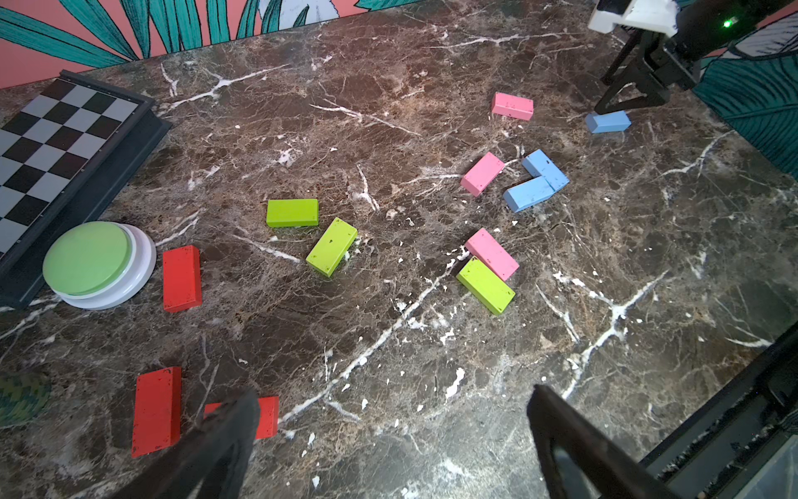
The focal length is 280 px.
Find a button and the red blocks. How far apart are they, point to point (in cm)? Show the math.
Button: at (87, 259), depth ≈ 26.9 cm
Red blocks: at (181, 279), depth ≈ 28.9 cm
Gap in the image plane ≈ 7.9 cm
Depth gap = 28.9 − 26.9 = 2.0 cm
Straight-line distance = √(gap in the image plane² + depth gap²) = √(7.9² + 2.0²) = 8.1 cm
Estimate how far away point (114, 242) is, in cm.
27.8
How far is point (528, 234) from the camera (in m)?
0.364
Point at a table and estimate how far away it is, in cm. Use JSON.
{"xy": [389, 130], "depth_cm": 41.0}
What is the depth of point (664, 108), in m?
0.485
